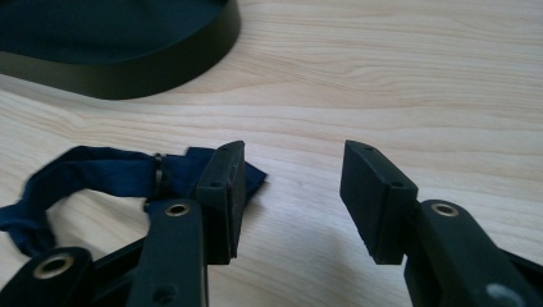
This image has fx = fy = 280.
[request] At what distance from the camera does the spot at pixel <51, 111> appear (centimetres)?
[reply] ~19.2 cm
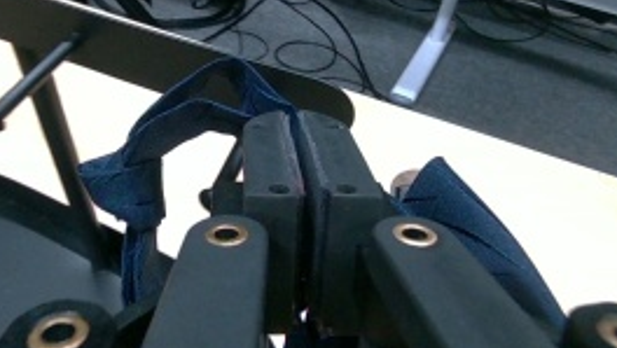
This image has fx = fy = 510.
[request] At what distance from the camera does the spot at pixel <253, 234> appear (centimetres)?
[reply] ~7.2 cm
